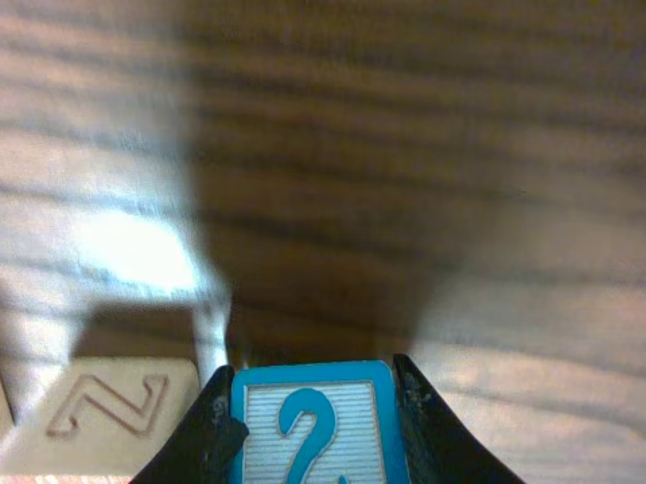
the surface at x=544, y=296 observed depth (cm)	9.6
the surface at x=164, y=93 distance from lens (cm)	7.4
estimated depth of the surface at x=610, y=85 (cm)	7.8
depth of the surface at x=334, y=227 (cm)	8.7
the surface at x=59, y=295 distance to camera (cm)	8.9
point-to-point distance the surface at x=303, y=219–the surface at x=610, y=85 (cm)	5.9
